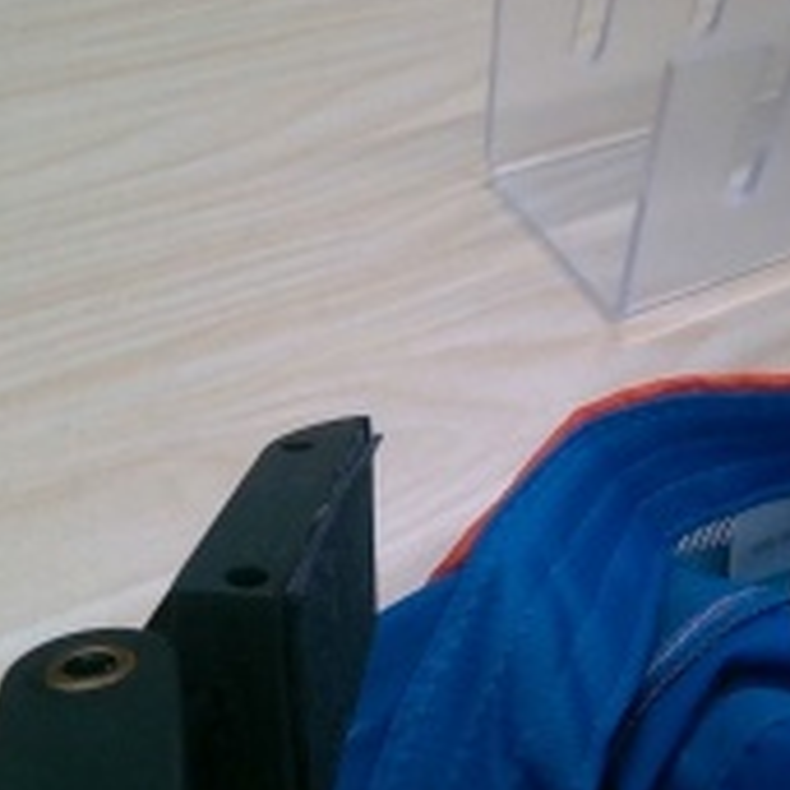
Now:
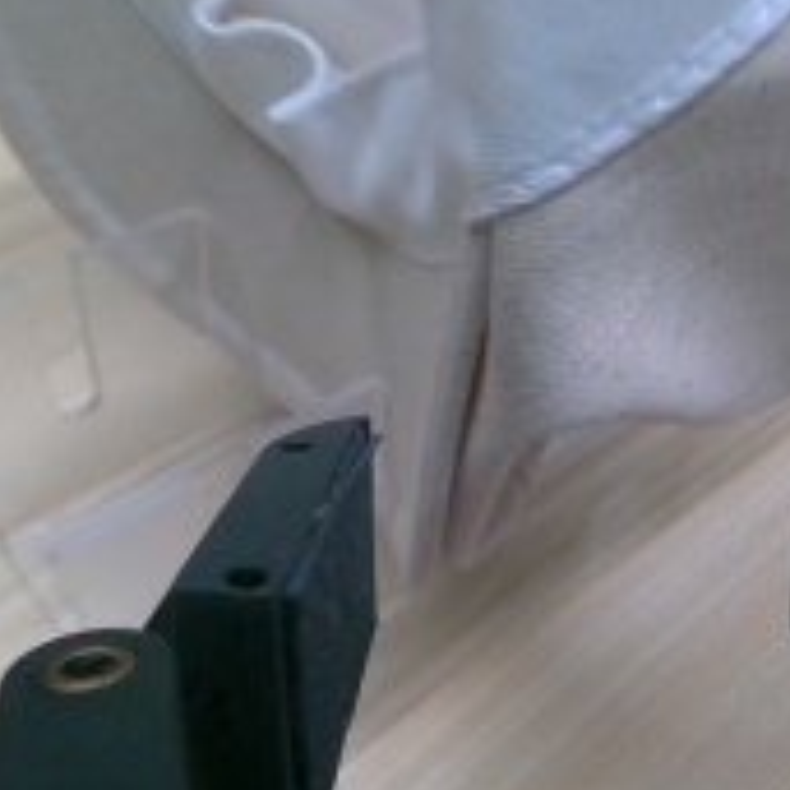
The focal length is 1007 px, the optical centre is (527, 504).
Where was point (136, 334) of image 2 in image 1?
[644, 1]
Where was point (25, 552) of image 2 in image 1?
[508, 186]
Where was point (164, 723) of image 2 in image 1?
on the gripper
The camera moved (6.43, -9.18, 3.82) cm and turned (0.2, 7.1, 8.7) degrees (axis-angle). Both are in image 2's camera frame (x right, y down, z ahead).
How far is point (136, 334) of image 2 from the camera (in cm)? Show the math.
Same point in image 1: (644, 1)
Lens distortion: small
With the camera's turn undone = (644, 1) rotated by (-0.2, -7.1, -8.7) degrees = (442, 4)
Disparity in y = 4 - 334 = -330 px
Pixels from centre = 4 - 504 = -500 px
Depth = (focal length * move down - pixels from centre * move ahead) / disparity = (1007 * (-9.18) - (-500) * 3.82) / (-330) = (-9244.26 - (-1910)) / (-330) = -7334.26 / (-330) = 22.2 cm
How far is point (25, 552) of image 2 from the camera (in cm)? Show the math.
Same point in image 1: (508, 186)
Lens distortion: small
With the camera's turn undone = (508, 186) rotated by (-0.2, -7.1, -8.7) degrees = (334, 202)
Disparity in y = 202 - 552 = -350 px
Pixels from centre = 202 - 504 = -302 px
Depth = (focal length * move down - pixels from centre * move ahead) / disparity = (1007 * (-9.18) - (-302) * 3.82) / (-350) = (-9244.26 - (-1153.64)) / (-350) = -8090.62 / (-350) = 23.1 cm
